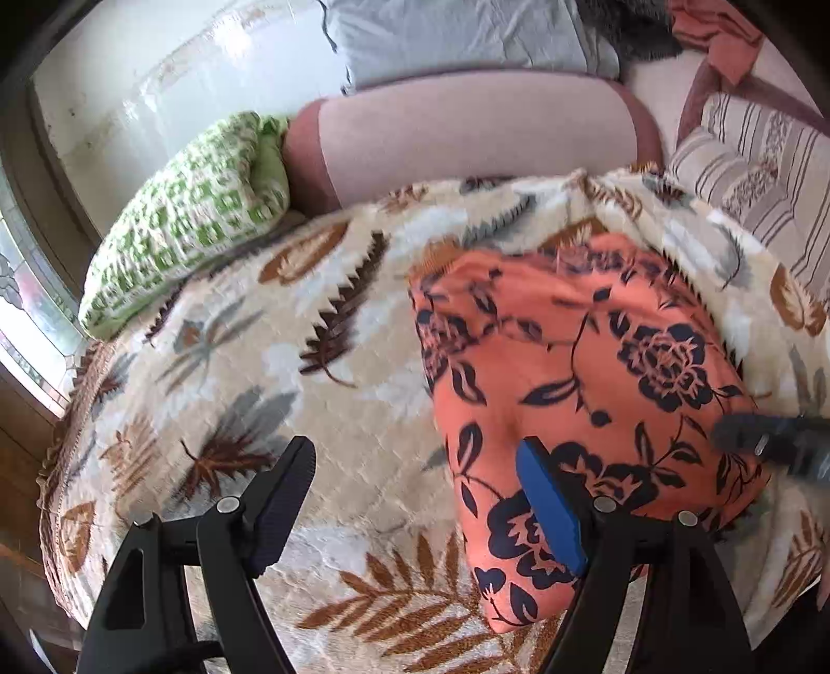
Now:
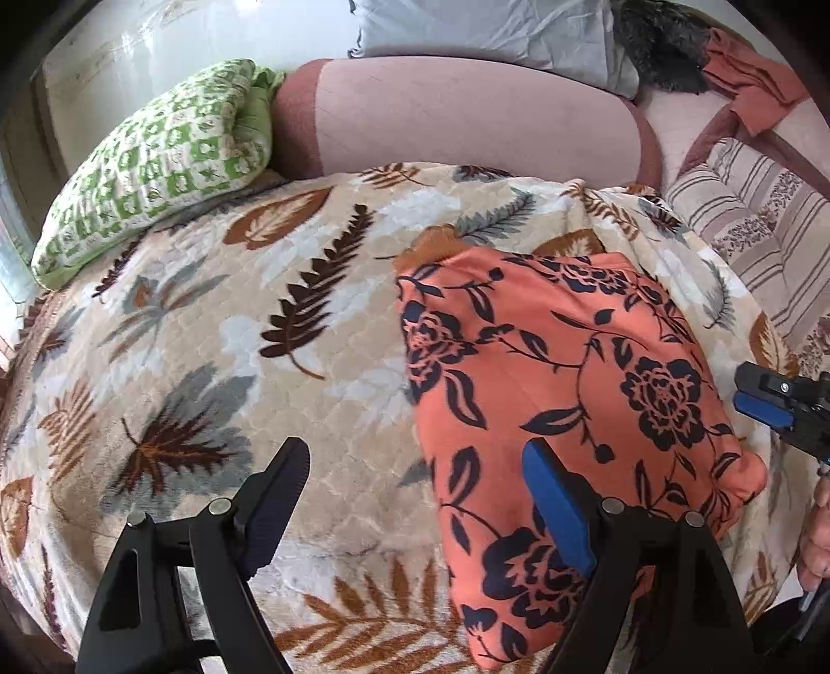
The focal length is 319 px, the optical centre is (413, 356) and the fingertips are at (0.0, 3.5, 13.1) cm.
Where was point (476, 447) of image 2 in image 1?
[479, 422]
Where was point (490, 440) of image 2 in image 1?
[490, 414]
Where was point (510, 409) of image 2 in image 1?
[509, 387]
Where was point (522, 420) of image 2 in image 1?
[519, 396]
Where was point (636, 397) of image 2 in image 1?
[635, 363]
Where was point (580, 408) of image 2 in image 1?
[574, 379]
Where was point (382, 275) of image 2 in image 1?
[400, 291]
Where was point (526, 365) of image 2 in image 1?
[522, 348]
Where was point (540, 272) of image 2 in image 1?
[539, 264]
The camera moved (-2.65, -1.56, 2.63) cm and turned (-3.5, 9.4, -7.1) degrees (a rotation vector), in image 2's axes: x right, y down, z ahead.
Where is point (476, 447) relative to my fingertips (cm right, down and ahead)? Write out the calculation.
In image 1: (479, 422)
Lens distortion: small
Without the rotation = (479, 422) rotated by (3.5, -9.4, 7.1) degrees = (418, 405)
Parallax in x = 418 − 476 = -58 px
Pixels from centre = 418 − 413 = 5 px
Depth = (focal length × move right − pixels from centre × move ahead) / parallax = (319 × (-2.65) − 5 × 2.63) / (-58) = (-845.35 − 13.15) / (-58) = -858.5 / (-58) = 14.8 cm
Right of the camera ≈ 3.1 cm
Down from the camera ≈ 4.4 cm
Offset = (right, down, depth) − fingertips = (3.1, 4.4, 14.8) − (0.0, 3.5, 13.1) = (3.1, 0.9, 1.7) cm
Between the fingers? maybe
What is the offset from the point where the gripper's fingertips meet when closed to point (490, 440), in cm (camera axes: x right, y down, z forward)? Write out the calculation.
In image 1: (490, 414)
Lens distortion: small
Without the rotation = (490, 414) rotated by (3.5, -9.4, 7.1) degrees = (430, 399)
Parallax in x = 430 − 490 = -60 px
Pixels from centre = 430 − 413 = 17 px
Depth = (focal length × move right − pixels from centre × move ahead) / parallax = (319 × (-2.65) − 17 × 2.63) / (-60) = (-845.35 − 44.71) / (-60) = -890.06 / (-60) = 14.8 cm
Right of the camera ≈ 3.7 cm
Down from the camera ≈ 4.1 cm
Offset = (right, down, depth) − fingertips = (3.7, 4.1, 14.8) − (0.0, 3.5, 13.1) = (3.7, 0.6, 1.7) cm
Between the fingers? maybe
